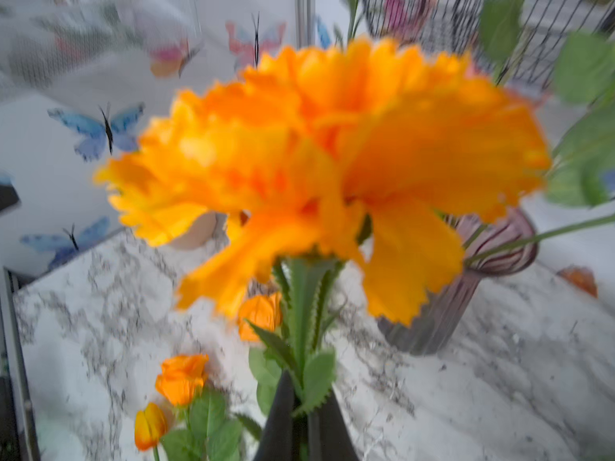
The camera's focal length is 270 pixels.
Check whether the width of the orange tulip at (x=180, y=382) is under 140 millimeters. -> Yes.
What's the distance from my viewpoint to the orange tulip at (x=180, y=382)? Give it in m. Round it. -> 0.32
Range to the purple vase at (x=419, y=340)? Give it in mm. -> 326
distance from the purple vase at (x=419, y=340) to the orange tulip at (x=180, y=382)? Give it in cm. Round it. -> 30
